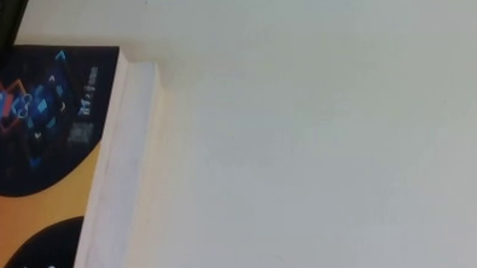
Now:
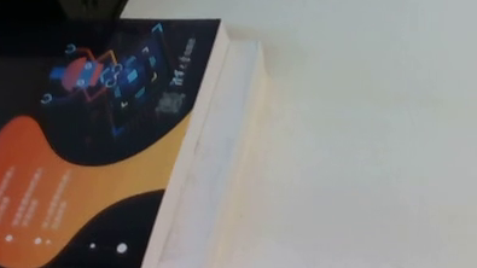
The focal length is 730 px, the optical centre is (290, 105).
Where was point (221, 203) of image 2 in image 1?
[131, 219]
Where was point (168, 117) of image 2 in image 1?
[80, 147]
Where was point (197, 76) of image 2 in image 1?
[103, 107]
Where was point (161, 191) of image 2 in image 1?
[80, 218]
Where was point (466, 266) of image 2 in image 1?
[331, 257]
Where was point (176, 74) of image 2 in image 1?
[83, 103]
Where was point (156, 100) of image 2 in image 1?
[67, 131]
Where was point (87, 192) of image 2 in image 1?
[14, 221]
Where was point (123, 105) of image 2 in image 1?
[37, 136]
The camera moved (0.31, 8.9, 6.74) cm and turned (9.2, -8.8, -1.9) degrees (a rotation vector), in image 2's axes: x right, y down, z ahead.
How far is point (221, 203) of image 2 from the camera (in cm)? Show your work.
Match in image 1: (131, 219)
Lens distortion: small
Without the rotation = (131, 219) rotated by (-9.2, 8.8, 1.9) degrees = (236, 336)
Parallax in y = 336 - 203 = 133 px
Pixels from centre = 336 - 105 = 231 px
Depth = (focal length × move down - pixels from centre × move ahead) / parallax = (730 × 8.9 - 231 × 6.74) / 133 = (6497 - 1556.94) / 133 = 4940.06 / 133 = 37.1 cm
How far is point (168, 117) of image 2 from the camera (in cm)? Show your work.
Match in image 1: (80, 147)
Lens distortion: small
Without the rotation = (80, 147) rotated by (-9.2, 8.8, 1.9) degrees = (191, 259)
Parallax in y = 259 - 117 = 142 px
Pixels from centre = 259 - 105 = 154 px
Depth = (focal length × move down - pixels from centre × move ahead) / parallax = (730 × 8.9 - 154 × 6.74) / 142 = (6497 - 1037.96) / 142 = 5459.04 / 142 = 38.4 cm
